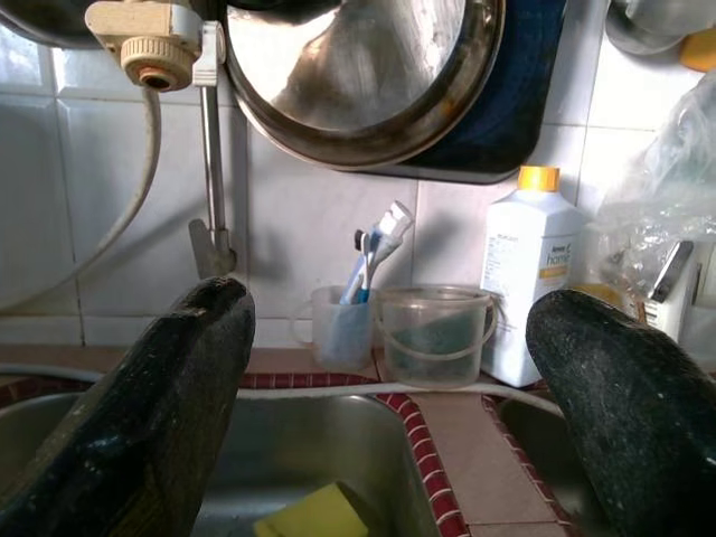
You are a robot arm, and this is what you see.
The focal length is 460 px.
Question: How far is the steel pan near (358, 79) from where the picture was taken?
Answer: About 15.7 inches

Question: How far does the camera sit from the spot at pixel (507, 31)?
Answer: About 16.8 inches

Question: From the camera, how far is the spot at pixel (660, 46)?
Answer: About 18.0 inches

Question: From where the camera is, is the spot at pixel (351, 55) the more distant one compared to the spot at pixel (374, 282)?
Answer: No

Question: Could you estimate how far the spot at pixel (499, 446) is from the camera?
Answer: About 14.8 inches

Question: Tell me how far it is between the spot at pixel (658, 294) and the steel pan near (358, 79).
Answer: About 15.2 inches

Question: What distance is the spot at pixel (276, 336) from the camera at?
Answer: About 21.0 inches

